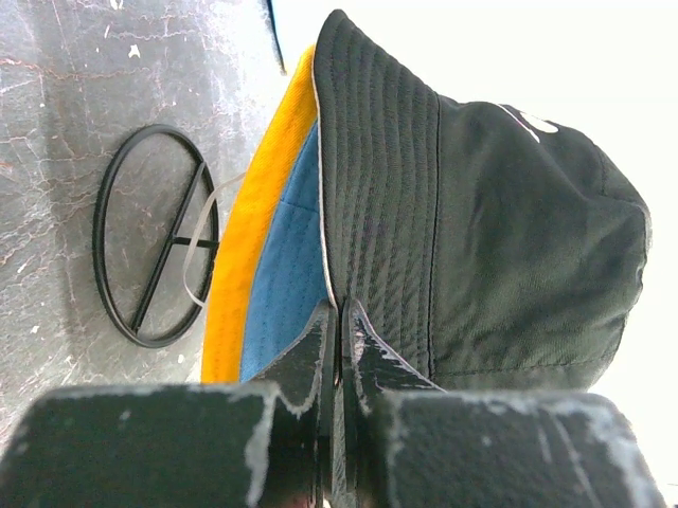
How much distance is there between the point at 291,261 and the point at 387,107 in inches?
2.90

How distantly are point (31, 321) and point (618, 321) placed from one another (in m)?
0.255

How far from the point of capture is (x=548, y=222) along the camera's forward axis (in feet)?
0.601

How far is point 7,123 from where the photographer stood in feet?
0.512

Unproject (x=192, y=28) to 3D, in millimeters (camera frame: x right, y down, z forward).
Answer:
(-109, -160, 290)

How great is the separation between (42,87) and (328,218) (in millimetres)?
137

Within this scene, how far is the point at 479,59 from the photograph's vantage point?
0.705 meters

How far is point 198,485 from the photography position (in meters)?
0.029

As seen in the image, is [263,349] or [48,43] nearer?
[263,349]

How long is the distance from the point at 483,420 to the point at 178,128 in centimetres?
29.5

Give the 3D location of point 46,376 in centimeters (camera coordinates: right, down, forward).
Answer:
(-13.2, 5.4, 18.0)

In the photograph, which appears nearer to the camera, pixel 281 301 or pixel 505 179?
pixel 281 301

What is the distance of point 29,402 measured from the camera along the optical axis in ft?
0.566

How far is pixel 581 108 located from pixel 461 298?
686 millimetres

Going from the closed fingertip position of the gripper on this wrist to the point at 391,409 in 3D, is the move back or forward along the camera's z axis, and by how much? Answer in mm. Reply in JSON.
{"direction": "back", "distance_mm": 117}

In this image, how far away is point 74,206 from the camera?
0.628 feet

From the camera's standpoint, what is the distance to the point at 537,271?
0.590 ft

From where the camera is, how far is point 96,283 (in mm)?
208

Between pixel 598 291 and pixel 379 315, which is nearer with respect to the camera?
pixel 379 315

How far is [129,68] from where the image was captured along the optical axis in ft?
0.740

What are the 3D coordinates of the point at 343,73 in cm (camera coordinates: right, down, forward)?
(-0.1, -6.7, 15.5)

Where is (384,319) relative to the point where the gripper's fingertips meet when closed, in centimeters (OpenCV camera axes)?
(1.7, 0.6, 0.9)

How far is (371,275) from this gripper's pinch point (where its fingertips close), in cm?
1.7

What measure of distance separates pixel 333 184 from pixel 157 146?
0.166 metres

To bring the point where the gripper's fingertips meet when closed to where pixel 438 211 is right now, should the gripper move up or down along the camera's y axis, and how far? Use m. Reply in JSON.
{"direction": "up", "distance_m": 0.037}
